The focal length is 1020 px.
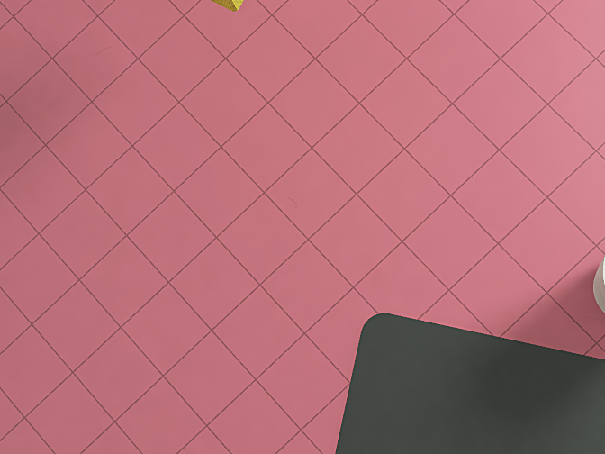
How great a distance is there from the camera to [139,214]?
78.4 centimetres

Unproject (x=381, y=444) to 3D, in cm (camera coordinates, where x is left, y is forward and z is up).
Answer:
(-5.7, 73.5, -15.7)

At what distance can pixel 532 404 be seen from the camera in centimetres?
72.6

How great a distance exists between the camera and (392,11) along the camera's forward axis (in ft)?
2.567

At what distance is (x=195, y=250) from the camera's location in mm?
774

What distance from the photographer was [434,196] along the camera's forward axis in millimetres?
757

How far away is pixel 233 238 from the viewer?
2.533ft

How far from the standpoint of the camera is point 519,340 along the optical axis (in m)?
0.734

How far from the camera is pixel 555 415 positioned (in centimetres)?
72.3

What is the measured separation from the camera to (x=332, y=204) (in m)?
0.766

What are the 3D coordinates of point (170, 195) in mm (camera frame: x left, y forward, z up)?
(102, 783, 24)

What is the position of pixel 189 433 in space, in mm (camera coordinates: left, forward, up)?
(84, 755, -153)
